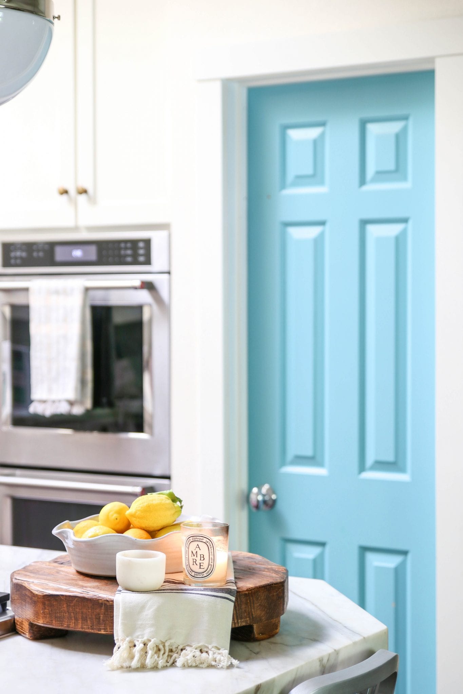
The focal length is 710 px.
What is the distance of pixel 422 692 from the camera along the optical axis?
1.94 meters

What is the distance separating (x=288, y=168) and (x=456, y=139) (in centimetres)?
48

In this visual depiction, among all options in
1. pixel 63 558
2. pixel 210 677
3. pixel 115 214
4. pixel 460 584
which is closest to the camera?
pixel 210 677

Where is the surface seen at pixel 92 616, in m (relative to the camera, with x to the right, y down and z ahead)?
(-0.19, 0.38, 0.99)

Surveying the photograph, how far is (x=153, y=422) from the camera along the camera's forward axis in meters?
2.13

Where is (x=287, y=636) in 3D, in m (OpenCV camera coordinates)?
(0.09, 0.44, 1.07)

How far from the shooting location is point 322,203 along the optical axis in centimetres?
202

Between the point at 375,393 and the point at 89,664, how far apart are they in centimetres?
122

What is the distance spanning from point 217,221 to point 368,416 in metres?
0.70

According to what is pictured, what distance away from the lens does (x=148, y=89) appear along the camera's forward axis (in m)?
2.11

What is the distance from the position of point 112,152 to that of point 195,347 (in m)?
0.65

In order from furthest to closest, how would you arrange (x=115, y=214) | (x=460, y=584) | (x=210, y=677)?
1. (x=115, y=214)
2. (x=460, y=584)
3. (x=210, y=677)

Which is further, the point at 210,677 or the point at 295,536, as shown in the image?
the point at 295,536

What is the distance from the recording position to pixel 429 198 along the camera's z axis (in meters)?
1.92

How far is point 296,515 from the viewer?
206 centimetres

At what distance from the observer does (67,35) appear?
2172 millimetres

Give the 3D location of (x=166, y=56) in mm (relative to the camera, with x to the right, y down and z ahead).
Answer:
(-192, -855, 2078)

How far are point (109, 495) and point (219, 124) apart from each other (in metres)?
1.15

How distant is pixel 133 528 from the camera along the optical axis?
1.09 metres

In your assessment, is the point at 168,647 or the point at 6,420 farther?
the point at 6,420

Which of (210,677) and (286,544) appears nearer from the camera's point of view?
(210,677)

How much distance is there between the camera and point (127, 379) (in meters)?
2.16
